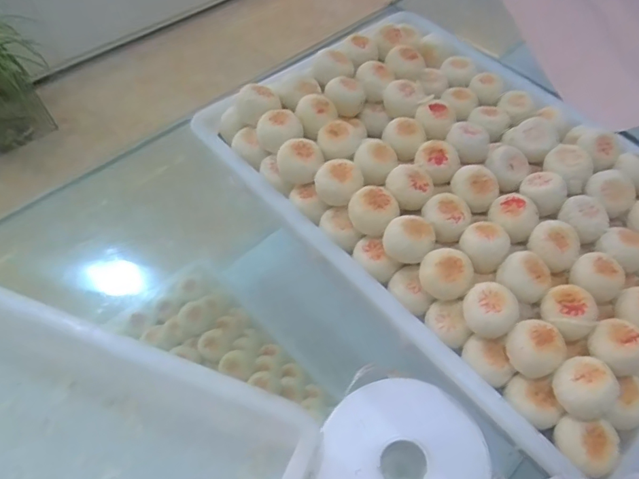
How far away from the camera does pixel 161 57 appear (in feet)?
7.561

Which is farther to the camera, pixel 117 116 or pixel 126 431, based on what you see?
pixel 117 116

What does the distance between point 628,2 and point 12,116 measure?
2.058 meters

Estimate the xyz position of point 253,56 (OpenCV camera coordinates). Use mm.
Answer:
(-297, -867, 2396)

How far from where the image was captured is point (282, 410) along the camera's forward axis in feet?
1.257

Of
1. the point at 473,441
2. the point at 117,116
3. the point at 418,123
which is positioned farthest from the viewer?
the point at 117,116

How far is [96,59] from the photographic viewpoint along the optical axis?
7.142ft

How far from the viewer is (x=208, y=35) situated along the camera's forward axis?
2.390 metres

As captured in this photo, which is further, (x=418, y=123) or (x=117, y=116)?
(x=117, y=116)

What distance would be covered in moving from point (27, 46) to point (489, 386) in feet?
7.187

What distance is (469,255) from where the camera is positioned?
43.3 centimetres

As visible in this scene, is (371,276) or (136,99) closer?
(371,276)

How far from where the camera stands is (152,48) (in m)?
2.279

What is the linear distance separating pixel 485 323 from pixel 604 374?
0.323 ft

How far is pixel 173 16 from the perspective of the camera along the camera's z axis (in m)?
2.304

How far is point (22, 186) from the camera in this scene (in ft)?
6.059

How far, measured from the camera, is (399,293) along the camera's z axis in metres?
0.448

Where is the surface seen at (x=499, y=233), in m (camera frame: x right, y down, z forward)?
(0.166, -0.006, 0.435)

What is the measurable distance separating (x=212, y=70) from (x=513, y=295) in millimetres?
2235

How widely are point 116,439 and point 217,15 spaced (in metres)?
2.404

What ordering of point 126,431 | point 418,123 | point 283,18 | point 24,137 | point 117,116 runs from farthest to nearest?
point 283,18 → point 117,116 → point 24,137 → point 418,123 → point 126,431

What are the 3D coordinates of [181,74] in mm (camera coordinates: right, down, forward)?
(-610, -749, 2345)

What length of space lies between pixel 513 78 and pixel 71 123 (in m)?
1.958
